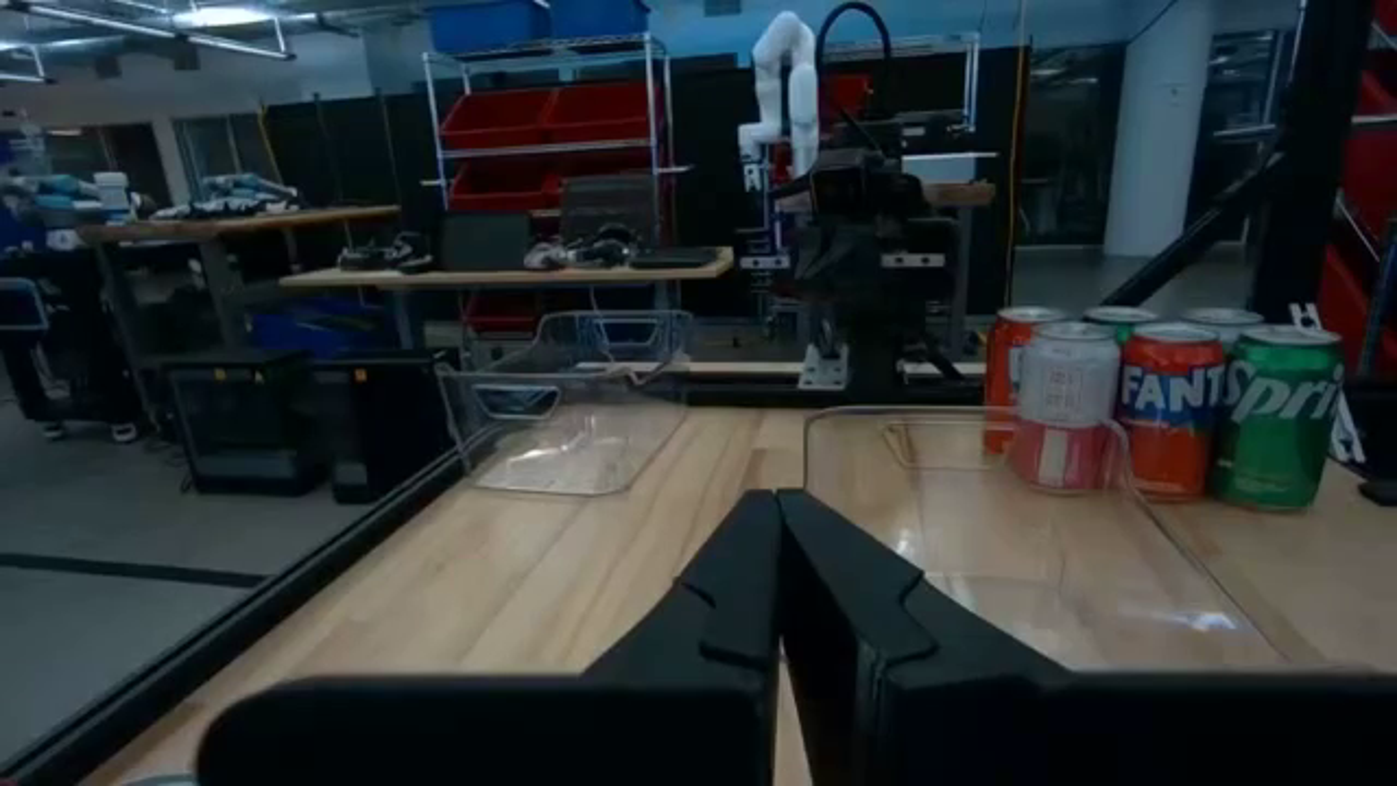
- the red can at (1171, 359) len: 12.6 centimeters.
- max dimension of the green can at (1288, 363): 12.6 centimeters.
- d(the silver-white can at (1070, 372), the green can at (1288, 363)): 12.9 centimeters.
